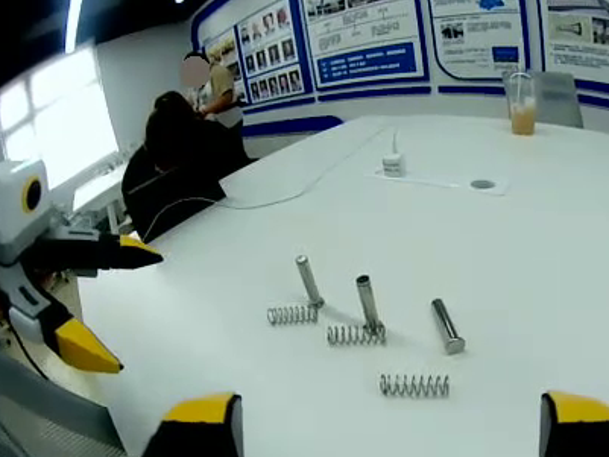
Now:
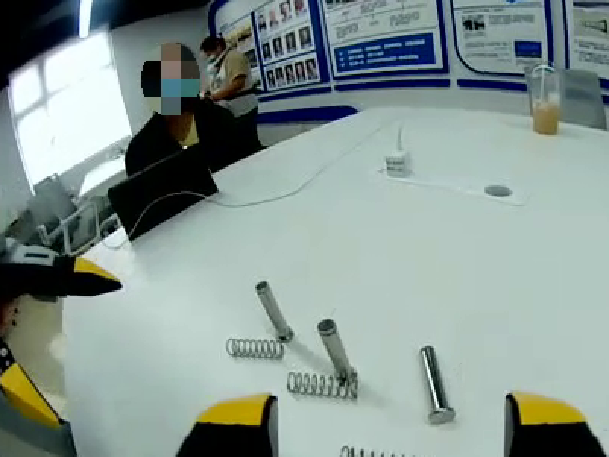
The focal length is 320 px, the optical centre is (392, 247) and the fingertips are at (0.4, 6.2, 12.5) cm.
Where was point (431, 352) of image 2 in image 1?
[440, 303]
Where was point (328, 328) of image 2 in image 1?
[364, 281]
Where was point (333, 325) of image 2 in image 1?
[368, 280]
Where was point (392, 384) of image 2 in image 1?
[412, 329]
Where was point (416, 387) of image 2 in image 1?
[432, 330]
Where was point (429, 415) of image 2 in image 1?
[445, 346]
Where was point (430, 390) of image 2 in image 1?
[444, 328]
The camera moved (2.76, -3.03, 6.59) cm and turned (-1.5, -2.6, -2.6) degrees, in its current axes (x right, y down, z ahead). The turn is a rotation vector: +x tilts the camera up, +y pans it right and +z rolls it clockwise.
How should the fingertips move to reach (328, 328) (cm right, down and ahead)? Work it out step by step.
Match in image 1: (364, 281)
Lens distortion: small
Without the rotation = (364, 281) rotated by (1.5, 2.6, 2.6) degrees = (377, 271)
Disparity in y = 271 - 328 = -57 px
Pixels from centre = 271 - 247 = 24 px
Depth = (focal length × move down - pixels from centre × move ahead) / disparity = (320 × (-3.03) - 24 × 6.59) / (-57) = (-969.6 - 158.16) / (-57) = -1127.76 / (-57) = 19.8 cm
Right of the camera ≈ -4.1 cm
Down from the camera ≈ 5.2 cm
Offset = (right, down, depth) - fingertips = (-4.1, 5.2, 19.8) - (0.4, 6.2, 12.5) = (-4.5, -1.0, 7.3) cm
Between the fingers? no
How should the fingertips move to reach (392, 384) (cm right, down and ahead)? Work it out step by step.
Match in image 1: (412, 329)
Lens distortion: too large to triangulate
Estimated depth ≈ 21.1 cm
Right of the camera ≈ 0.0 cm
Down from the camera ≈ 9.7 cm
Offset = (right, down, depth) - fingertips = (0.0, 9.7, 21.1) - (0.4, 6.2, 12.5) = (-0.4, 3.5, 8.6) cm
Between the fingers? no
